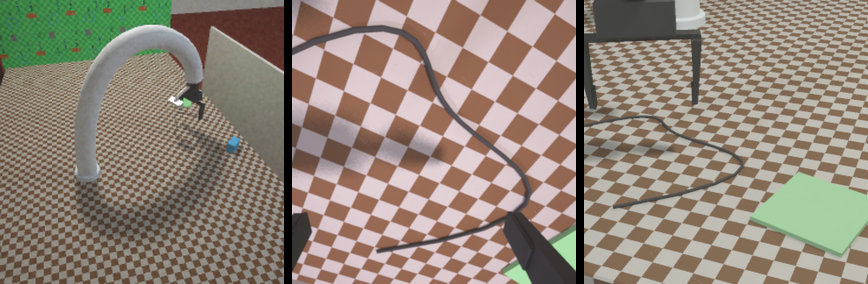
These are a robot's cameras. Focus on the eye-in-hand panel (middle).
### I want to know the distance between the gripper fingertips and the tile located at x=572, y=249. Report lengths in mm. Digits only.
196

